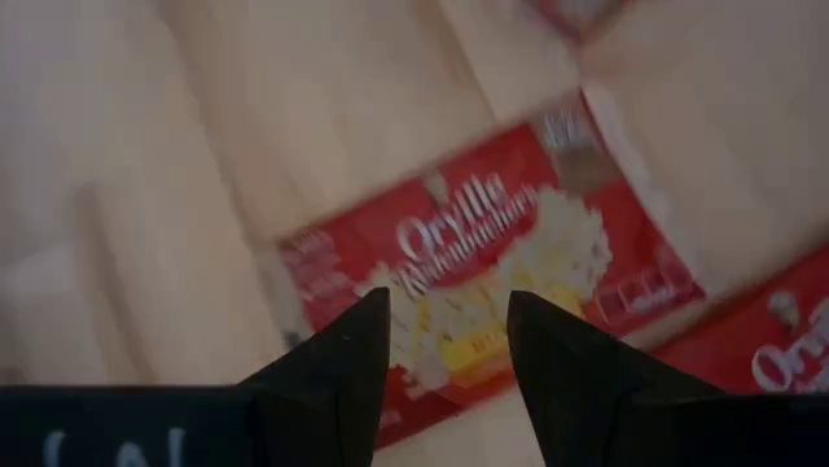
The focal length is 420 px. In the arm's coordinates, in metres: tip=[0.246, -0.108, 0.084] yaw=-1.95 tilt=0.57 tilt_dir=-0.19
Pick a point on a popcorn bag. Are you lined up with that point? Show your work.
Popcorn bag: at (520, 218)
Going straight down, the gripper lands at: (462, 317)
Offset right in the image ≈ 0.026 m
Offset up in the image ≈ 0.042 m
Image right, in the arm's axes = (cos(yaw), sin(yaw)) = (cos(-1.95), sin(-1.95)) = (-0.370, -0.929)
Image up, in the arm's axes = (-sin(yaw), cos(yaw)) = (0.929, -0.370)
Move = offset right × image right + offset up × image up = 0.026 × (-0.370, -0.929) + 0.042 × (0.929, -0.370) = (0.029, -0.040) m
Target = tip + move = (0.246, -0.108) + (0.029, -0.040) = (0.275, -0.148) m
Length of the move = √(0.029² + (-0.040)²) = 0.049 m
Lined up (within 0.02 m)? 0.049 ≥ 0.02, so no
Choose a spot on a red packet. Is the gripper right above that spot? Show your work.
Red packet: at (755, 350)
Going straight down, the gripper lands at: (462, 317)
Offset right in the image ≈ 0.119 m
Offset up in the image ≈ -0.014 m
Image right, in the arm's axes = (cos(yaw), sin(yaw)) = (cos(-1.95), sin(-1.95)) = (-0.370, -0.929)
Image up, in the arm's axes = (-sin(yaw), cos(yaw)) = (0.929, -0.370)
Move = offset right × image right + offset up × image up = 0.119 × (-0.370, -0.929) + (-0.014) × (0.929, -0.370) = (-0.057, -0.105) m
Target = tip + move = (0.246, -0.108) + (-0.057, -0.105) = (0.189, -0.213) m
Length of the move = √((-0.057)² + (-0.105)²) = 0.119 m
Lined up (within 0.02 m)? 0.119 ≥ 0.02, so no
